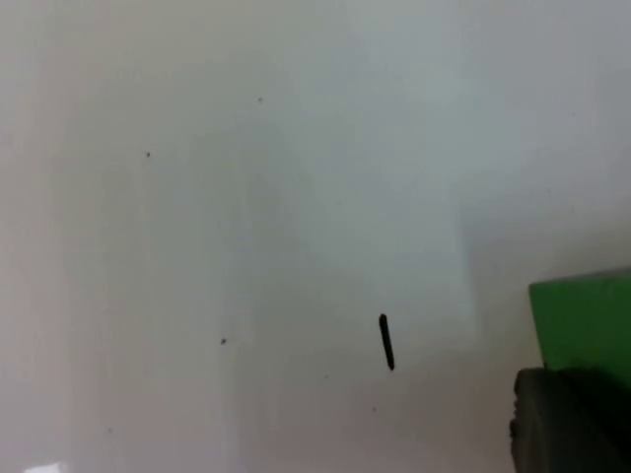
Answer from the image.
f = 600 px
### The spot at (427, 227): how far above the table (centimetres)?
0.0 cm

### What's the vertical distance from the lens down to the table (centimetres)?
13.9 cm

